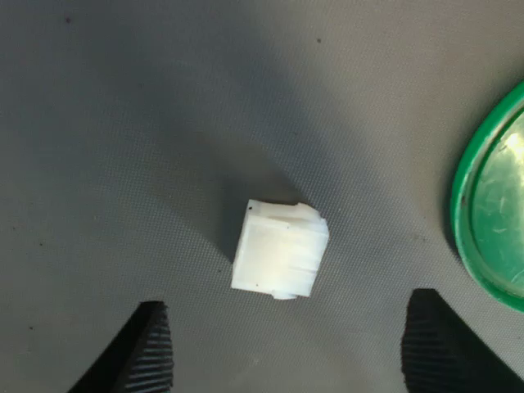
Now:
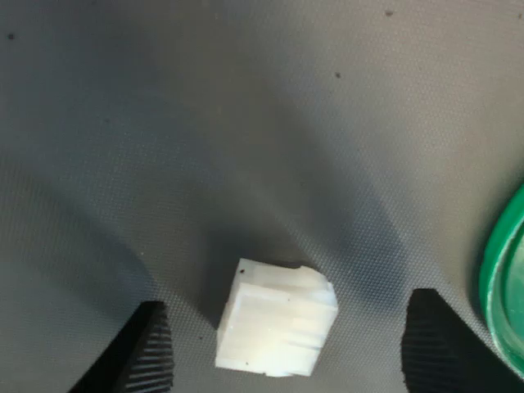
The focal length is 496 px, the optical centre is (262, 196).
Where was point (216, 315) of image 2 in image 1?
[232, 252]
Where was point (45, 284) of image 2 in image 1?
[92, 225]
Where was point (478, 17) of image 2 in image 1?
out of view
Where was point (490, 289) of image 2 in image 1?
[456, 217]
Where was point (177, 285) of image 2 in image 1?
[198, 224]
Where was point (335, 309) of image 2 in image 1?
[326, 235]
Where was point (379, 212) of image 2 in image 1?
[360, 156]
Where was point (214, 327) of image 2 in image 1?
[231, 262]
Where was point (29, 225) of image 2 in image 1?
[80, 174]
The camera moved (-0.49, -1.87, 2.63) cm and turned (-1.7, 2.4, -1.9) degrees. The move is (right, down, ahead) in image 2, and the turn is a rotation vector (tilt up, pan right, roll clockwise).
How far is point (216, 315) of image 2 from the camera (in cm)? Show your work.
Same point in image 1: (232, 252)
Lens distortion: small
Without the rotation = (232, 252) rotated by (1.7, -2.4, 1.9) degrees = (210, 236)
Shift in y = 236 - 315 = -79 px
Pixels from centre = 236 - 196 = 40 px
Depth = (focal length × move down - pixels from centre × move ahead) / shift = (496 × (-1.87) - 40 × 2.63) / (-79) = (-927.52 - 105.2) / (-79) = -1032.72 / (-79) = 13.1 cm
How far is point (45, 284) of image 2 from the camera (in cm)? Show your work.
Same point in image 1: (92, 225)
Lens distortion: small
Without the rotation = (92, 225) rotated by (1.7, -2.4, 1.9) degrees = (68, 205)
Shift in y = 205 - 284 = -79 px
Pixels from centre = 205 - 196 = 9 px
Depth = (focal length × move down - pixels from centre × move ahead) / shift = (496 × (-1.87) - 9 × 2.63) / (-79) = (-927.52 - 23.67) / (-79) = -951.19 / (-79) = 12.0 cm
